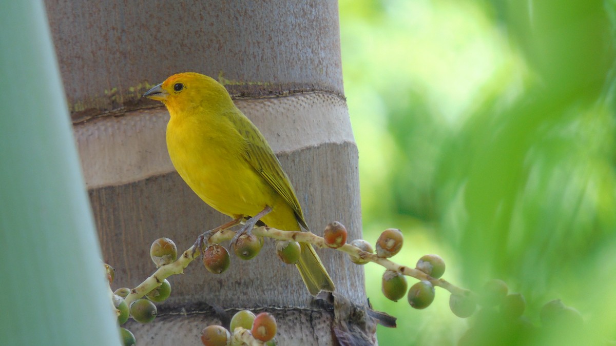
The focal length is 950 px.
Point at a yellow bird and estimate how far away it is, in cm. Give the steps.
Pixel: (232, 163)
Edge pixels: (166, 80), (332, 290)
Span in the image = √((332 - 166)² + (290 - 80)²) = 268 px
Physical span ≈ 13.9 cm
Distance from the camera = focal length · physical span / span in the image = 950 · 13.9 / 268 = 49.3 cm
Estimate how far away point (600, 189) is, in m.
0.280
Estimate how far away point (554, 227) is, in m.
0.276
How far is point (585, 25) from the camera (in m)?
0.283
